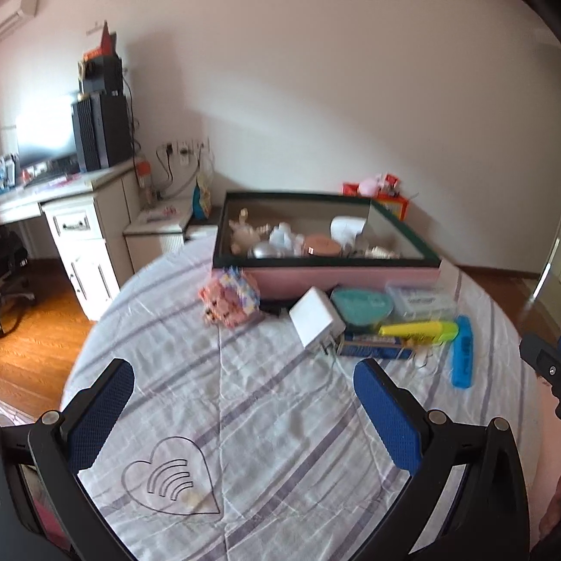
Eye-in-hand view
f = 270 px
Q: From the camera's view, the space between the computer and the pink block toy lies on which side of the pink block toy, right or left?
A: left
Q: To reach the pink block toy starting at the white charger, which would be the wrong way to move in the image, left or right?
A: right
Q: Someone says the yellow highlighter at (418, 330) is farther from the camera than the computer. Are they right?
A: no
Q: If a torch held at the camera lights two identical objects, which ends up lit more weakly, the pink block toy or the computer?
A: the computer
Q: Treated as a south-up map, would the white charger lie to the north of the computer?
A: yes
Q: Suppose a straight sweep across the picture passes the small blue packet at (370, 347) and then the blue highlighter at (462, 352). Does it end on the left or right side?
A: right
